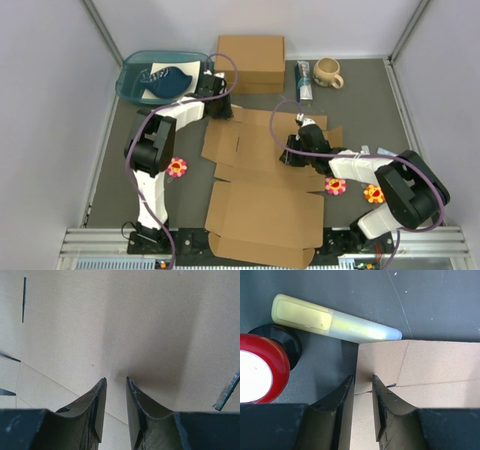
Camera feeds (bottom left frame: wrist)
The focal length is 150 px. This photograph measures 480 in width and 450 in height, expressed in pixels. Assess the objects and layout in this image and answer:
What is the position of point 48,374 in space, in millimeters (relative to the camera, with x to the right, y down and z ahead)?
(-101, 19, 205)

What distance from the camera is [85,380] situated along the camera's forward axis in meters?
0.18

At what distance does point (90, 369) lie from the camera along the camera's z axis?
171 mm

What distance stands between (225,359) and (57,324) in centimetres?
17.8

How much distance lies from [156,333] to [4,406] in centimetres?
31.3

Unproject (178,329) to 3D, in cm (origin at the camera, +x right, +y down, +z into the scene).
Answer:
(4.9, -2.6, 12.2)

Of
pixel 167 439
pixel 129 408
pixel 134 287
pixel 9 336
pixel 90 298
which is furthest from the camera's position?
pixel 9 336

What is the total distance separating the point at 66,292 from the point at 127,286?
7.5 centimetres

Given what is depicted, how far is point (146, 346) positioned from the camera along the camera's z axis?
13.7 centimetres

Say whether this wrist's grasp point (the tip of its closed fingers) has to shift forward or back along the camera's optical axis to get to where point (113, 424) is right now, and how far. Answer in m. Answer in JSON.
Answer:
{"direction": "forward", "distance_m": 0.021}

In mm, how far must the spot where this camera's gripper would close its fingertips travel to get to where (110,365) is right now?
20

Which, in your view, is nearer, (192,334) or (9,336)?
(192,334)

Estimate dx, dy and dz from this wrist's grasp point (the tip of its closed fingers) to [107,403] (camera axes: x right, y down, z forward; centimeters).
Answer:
(-1.1, 2.8, 1.9)

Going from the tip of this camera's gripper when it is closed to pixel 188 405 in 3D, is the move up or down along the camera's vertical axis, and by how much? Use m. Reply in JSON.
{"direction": "down", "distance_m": 0.019}

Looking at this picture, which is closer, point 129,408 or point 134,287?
point 129,408

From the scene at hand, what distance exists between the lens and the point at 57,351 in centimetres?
18.9

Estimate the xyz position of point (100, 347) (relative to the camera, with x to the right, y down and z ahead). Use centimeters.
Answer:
(-2.1, -1.5, 15.9)

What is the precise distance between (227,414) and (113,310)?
132mm

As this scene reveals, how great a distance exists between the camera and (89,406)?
0.08 meters

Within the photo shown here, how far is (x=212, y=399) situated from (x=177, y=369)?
0.04 meters

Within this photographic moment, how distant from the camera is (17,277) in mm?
197

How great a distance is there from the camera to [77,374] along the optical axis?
181mm

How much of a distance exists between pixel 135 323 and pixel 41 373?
0.512 feet

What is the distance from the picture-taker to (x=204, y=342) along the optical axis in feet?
0.38

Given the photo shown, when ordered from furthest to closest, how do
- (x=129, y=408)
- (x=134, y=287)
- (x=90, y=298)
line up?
(x=90, y=298) → (x=134, y=287) → (x=129, y=408)

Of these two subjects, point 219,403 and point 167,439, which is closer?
point 167,439

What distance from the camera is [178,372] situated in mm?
129
